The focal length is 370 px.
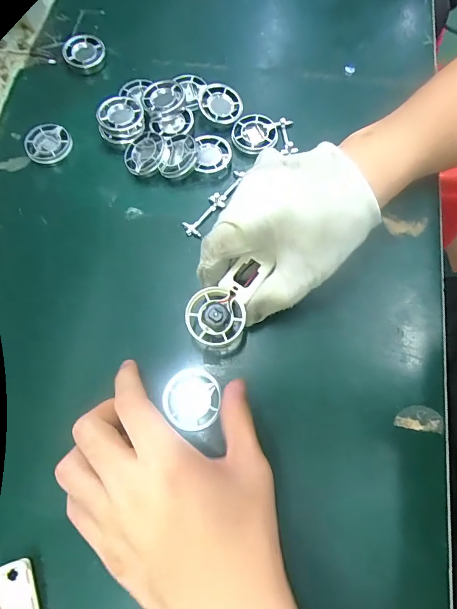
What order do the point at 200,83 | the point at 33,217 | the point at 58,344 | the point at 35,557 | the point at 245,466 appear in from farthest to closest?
1. the point at 200,83
2. the point at 33,217
3. the point at 58,344
4. the point at 35,557
5. the point at 245,466

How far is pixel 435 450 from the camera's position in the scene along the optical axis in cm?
24.1

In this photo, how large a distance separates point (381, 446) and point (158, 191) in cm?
25.9

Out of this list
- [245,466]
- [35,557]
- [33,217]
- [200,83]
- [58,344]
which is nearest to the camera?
[245,466]

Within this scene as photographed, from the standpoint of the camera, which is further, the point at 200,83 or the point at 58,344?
the point at 200,83

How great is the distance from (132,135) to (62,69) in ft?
0.424

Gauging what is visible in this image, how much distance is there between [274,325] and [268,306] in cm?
2.4

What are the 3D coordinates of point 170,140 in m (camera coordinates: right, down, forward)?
(-0.049, -0.138, 0.312)

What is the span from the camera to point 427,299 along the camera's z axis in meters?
0.274

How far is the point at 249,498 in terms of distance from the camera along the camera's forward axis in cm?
19.0

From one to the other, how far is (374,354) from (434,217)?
4.92 inches

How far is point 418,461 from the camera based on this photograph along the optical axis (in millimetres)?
240

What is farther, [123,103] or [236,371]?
[123,103]

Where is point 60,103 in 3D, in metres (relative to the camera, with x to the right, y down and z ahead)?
(-0.159, -0.191, 0.352)

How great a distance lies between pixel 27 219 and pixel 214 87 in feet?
0.646

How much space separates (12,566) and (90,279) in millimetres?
188

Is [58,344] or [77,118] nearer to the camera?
[58,344]

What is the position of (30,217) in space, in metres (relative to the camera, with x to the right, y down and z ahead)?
(-0.165, -0.072, 0.308)

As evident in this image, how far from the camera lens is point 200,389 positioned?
0.247 m

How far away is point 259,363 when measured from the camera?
0.262 m

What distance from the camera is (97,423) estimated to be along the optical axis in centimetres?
20.9

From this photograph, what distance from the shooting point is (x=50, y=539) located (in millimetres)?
230

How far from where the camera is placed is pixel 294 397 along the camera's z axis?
258 mm
